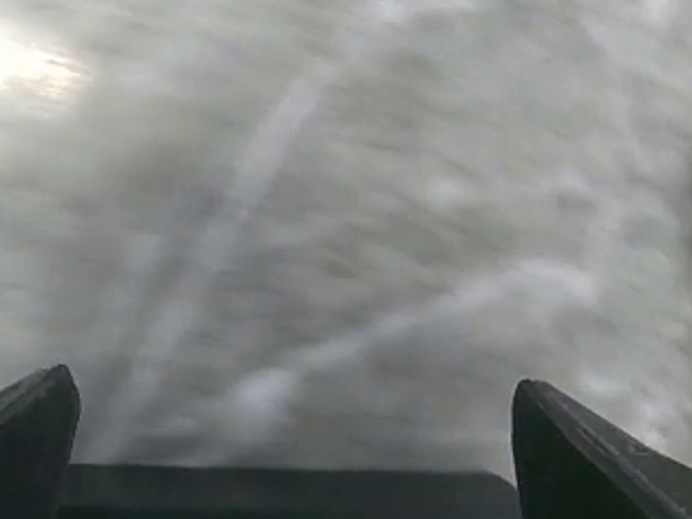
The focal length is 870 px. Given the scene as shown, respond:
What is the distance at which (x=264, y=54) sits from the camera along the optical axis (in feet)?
0.638

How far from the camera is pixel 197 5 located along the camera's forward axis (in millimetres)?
189

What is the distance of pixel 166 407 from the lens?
0.196 m

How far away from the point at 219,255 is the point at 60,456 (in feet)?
0.216

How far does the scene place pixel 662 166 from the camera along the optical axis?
0.229 meters

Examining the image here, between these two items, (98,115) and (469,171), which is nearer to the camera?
(98,115)

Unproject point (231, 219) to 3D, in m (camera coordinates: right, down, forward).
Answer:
(-0.026, -0.009, 0.196)

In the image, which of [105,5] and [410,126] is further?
[410,126]

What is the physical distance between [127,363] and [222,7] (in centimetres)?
8.1

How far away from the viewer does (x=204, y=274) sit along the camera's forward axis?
0.641 ft

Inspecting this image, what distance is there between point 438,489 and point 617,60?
11.7 cm

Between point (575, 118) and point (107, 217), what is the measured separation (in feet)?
0.384

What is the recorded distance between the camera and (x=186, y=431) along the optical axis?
0.650ft

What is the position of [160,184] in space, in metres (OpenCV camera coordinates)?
(-0.041, -0.016, 0.190)

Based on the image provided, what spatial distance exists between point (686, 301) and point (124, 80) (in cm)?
15.6

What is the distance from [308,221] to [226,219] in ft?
0.063

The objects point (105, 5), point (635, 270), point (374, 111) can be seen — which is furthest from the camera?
point (635, 270)

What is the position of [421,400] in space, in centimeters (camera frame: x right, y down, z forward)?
(1.9, 3.5, 21.5)

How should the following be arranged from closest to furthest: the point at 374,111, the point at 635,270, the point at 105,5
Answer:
the point at 105,5 < the point at 374,111 < the point at 635,270

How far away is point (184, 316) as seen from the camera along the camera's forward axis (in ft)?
0.640

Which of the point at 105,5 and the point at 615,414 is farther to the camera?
the point at 615,414

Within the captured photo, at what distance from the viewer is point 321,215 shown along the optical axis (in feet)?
0.664

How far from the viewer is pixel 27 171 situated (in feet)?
0.596
